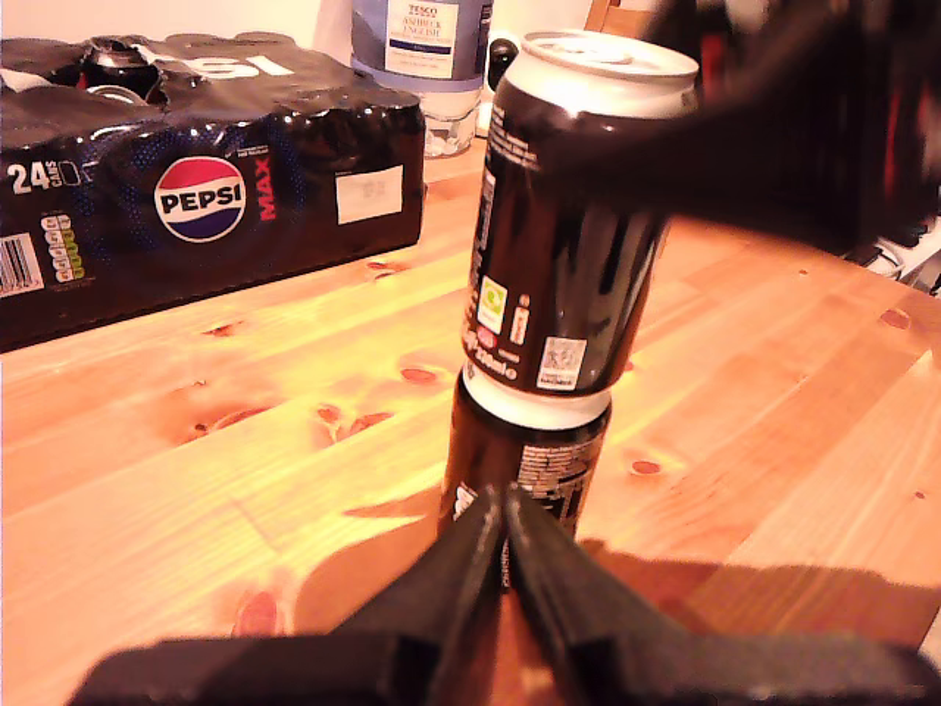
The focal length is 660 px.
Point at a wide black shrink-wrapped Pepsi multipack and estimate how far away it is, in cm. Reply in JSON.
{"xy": [184, 168], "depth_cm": 41.9}
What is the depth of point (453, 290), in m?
0.526
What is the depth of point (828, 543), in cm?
35.6
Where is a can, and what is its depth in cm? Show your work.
Location: (560, 265)
Edge pixels: (483, 193), (662, 234)
Span in pixels = √((662 − 483)² + (234 − 193)²) = 184 px
Real span ≈ 5.6 cm
Distance = focal length × real span ÷ span in pixels = 660 × 5.6 ÷ 184 = 20.1 cm
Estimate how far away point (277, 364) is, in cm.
42.2
